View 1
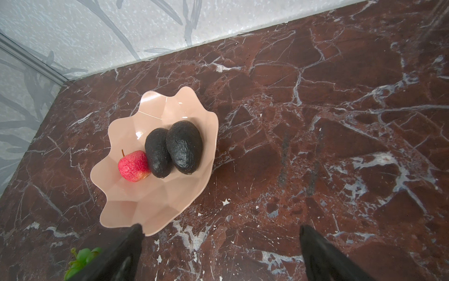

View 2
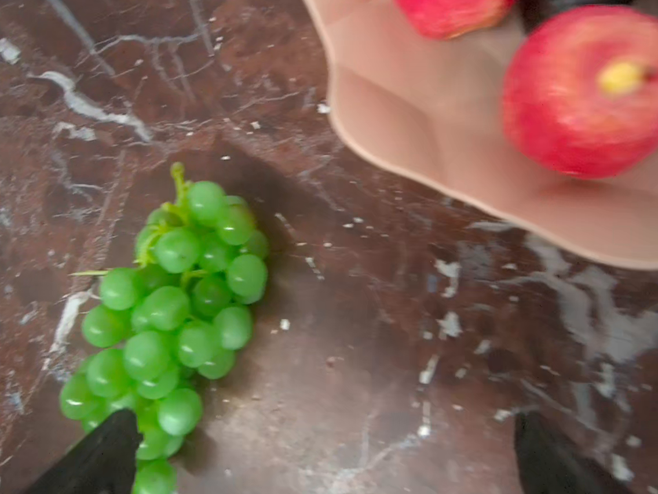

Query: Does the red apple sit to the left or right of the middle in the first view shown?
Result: left
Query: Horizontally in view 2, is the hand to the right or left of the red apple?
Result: left
